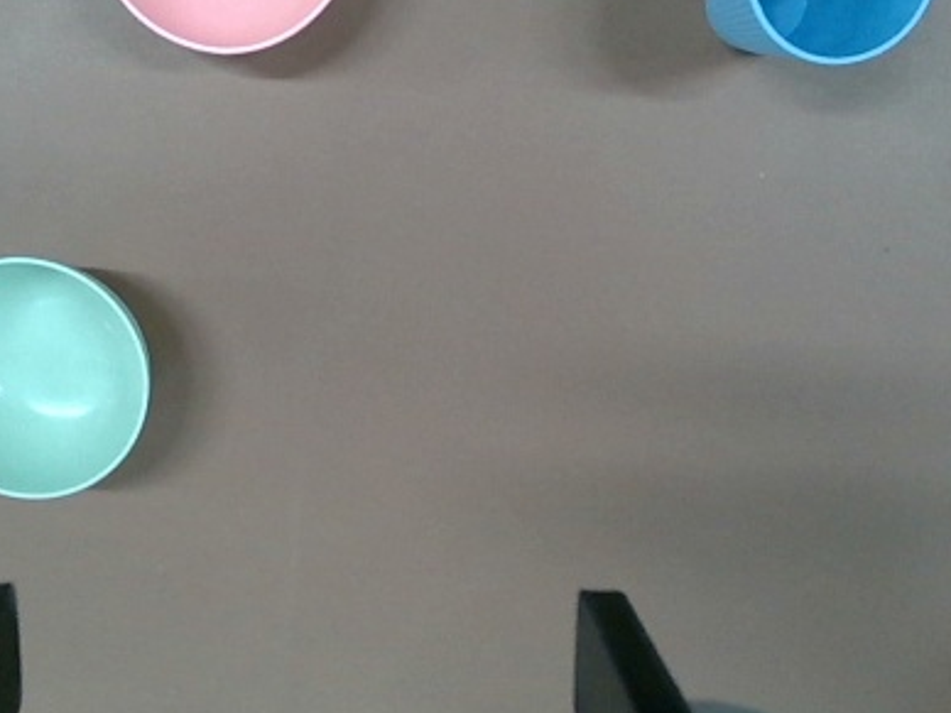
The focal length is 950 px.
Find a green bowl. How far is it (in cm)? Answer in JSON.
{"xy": [28, 361], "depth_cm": 56.0}
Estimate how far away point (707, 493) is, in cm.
55.5
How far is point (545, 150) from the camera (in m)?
0.534
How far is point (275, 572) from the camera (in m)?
0.574
